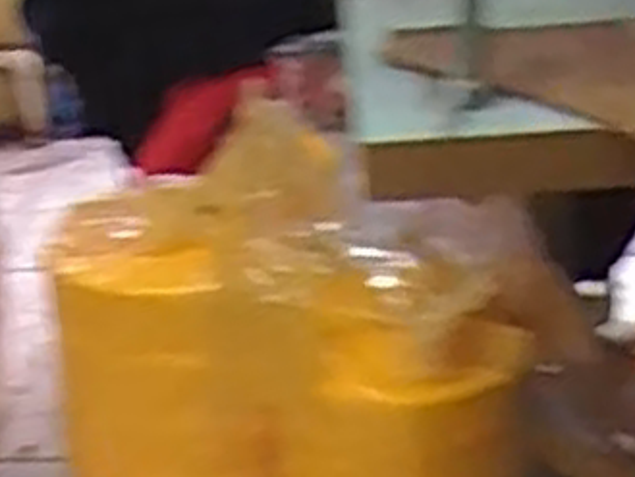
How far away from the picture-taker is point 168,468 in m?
0.872

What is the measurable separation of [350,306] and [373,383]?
4.7cm

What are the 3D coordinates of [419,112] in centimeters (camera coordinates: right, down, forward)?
(5.6, -7.0, 78.4)

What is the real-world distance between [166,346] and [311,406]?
0.093 m

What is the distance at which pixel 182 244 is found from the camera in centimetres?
84.8

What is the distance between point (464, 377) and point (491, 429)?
0.039 meters

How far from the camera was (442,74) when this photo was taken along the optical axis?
31.85 inches

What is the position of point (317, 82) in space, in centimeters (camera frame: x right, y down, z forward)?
(0.0, -9.7, 86.6)

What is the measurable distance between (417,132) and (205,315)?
0.168 m

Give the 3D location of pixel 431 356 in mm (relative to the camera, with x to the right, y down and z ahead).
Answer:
(64, 67, 800)

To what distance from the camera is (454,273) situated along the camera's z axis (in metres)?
0.805

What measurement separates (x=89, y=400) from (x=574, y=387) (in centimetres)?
32.0

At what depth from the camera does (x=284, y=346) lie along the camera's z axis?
0.819 m

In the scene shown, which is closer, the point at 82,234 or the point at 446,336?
the point at 446,336

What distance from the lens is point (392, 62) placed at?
84.6 centimetres

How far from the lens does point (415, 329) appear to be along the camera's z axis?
2.596ft

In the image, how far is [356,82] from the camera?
855 mm

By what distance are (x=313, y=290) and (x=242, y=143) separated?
0.119m

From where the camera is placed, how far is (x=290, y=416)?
0.823 meters
